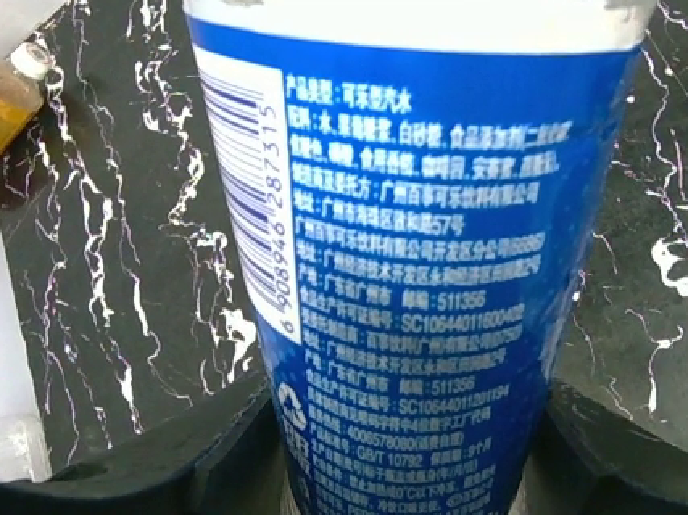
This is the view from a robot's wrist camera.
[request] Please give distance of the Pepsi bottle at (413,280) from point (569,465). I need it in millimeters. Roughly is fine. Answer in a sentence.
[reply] I get 34 mm.
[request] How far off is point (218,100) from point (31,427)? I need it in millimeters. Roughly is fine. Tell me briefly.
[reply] Just about 601 mm.
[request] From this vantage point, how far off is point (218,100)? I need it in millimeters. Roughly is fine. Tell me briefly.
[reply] Maybe 72 mm.
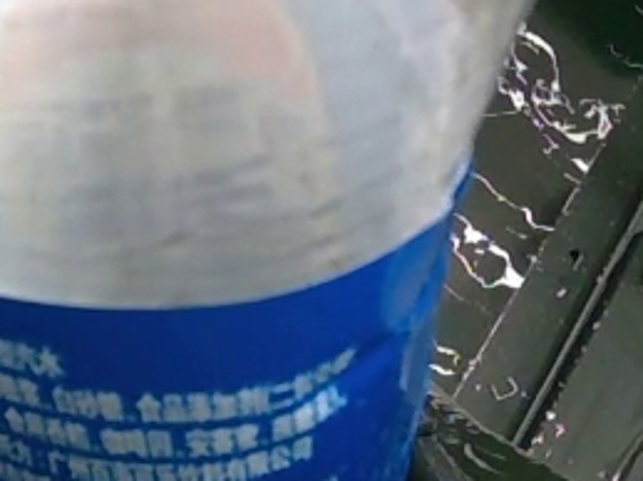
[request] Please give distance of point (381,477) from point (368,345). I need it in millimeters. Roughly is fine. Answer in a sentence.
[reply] I get 18 mm.
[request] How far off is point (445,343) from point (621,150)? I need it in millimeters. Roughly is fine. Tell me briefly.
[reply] Just about 169 mm.
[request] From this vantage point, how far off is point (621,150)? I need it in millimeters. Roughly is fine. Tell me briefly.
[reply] Maybe 553 mm.
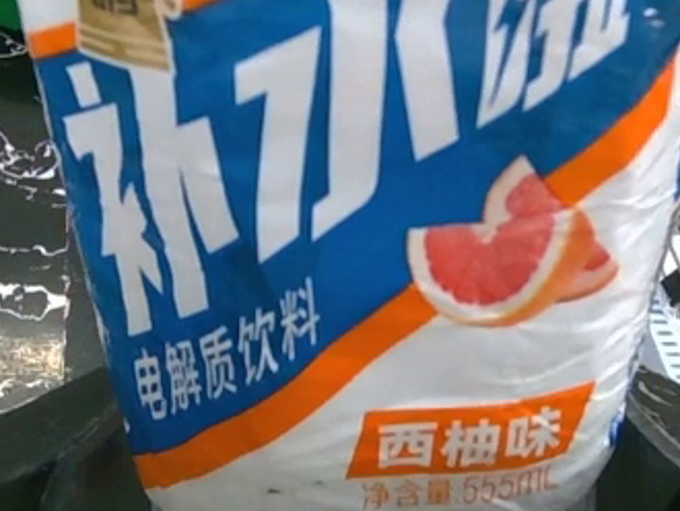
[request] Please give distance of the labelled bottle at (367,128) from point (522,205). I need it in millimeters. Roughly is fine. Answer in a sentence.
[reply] I get 14 mm.
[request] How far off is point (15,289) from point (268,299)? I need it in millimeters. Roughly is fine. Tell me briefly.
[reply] Just about 476 mm.
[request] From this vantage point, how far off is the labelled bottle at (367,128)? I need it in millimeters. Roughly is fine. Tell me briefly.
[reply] Maybe 59 mm.
